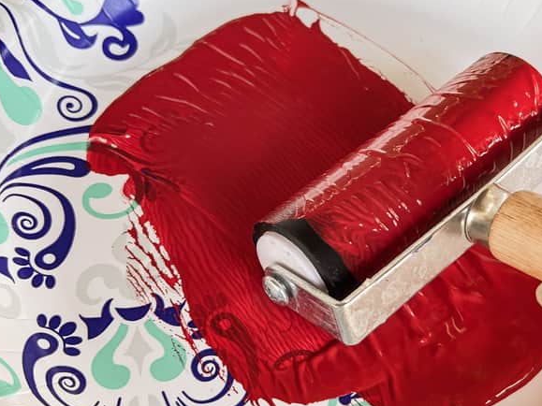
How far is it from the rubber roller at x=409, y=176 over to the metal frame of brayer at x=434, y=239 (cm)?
1.9 centimetres
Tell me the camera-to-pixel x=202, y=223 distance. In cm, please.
40.4 centimetres
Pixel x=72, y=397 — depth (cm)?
37.2 centimetres
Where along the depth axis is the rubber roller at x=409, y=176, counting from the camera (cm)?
37.4 centimetres
